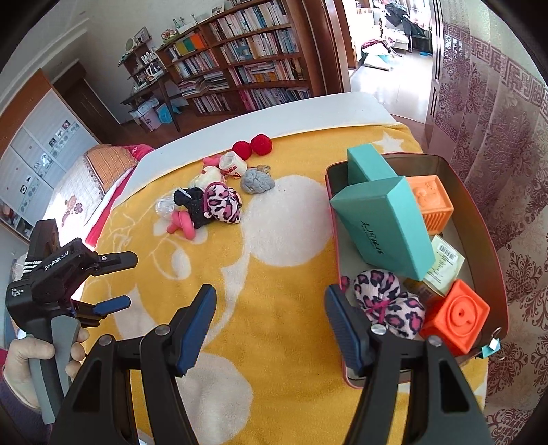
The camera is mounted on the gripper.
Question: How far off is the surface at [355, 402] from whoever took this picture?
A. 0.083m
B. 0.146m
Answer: B. 0.146m

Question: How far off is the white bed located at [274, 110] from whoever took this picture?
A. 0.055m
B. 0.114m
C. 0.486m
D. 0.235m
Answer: C. 0.486m

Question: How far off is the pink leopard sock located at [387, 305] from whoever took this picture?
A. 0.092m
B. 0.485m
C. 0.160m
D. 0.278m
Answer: C. 0.160m

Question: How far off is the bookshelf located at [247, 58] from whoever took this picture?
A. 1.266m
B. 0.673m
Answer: A. 1.266m

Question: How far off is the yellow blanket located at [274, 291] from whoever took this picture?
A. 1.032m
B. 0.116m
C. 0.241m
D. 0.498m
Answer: C. 0.241m

